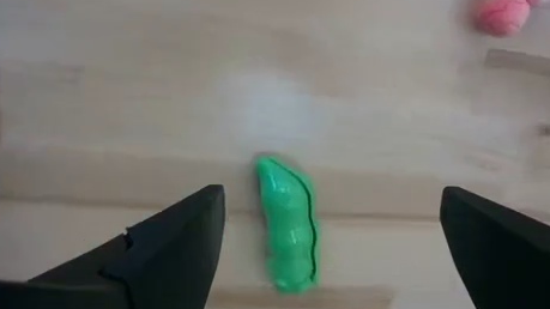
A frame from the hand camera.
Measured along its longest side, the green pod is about 0.087 meters.
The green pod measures 0.033 meters across.
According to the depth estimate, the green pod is 0.229 meters from the camera.
